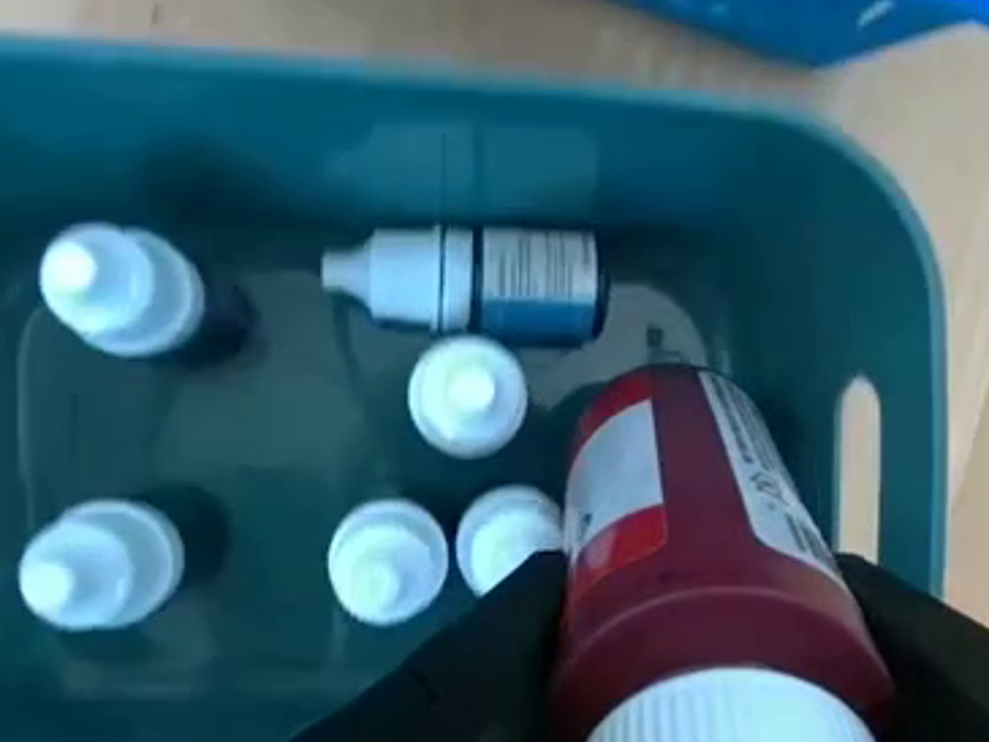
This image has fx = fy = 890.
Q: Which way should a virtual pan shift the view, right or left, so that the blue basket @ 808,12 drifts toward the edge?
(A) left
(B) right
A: (A) left
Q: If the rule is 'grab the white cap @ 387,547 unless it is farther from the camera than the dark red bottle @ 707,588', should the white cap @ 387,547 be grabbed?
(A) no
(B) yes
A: (A) no
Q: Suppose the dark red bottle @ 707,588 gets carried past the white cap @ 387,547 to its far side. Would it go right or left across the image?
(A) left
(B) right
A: (A) left
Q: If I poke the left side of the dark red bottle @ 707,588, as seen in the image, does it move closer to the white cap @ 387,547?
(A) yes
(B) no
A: (B) no
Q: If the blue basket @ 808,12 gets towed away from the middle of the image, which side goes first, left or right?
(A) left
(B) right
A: (B) right
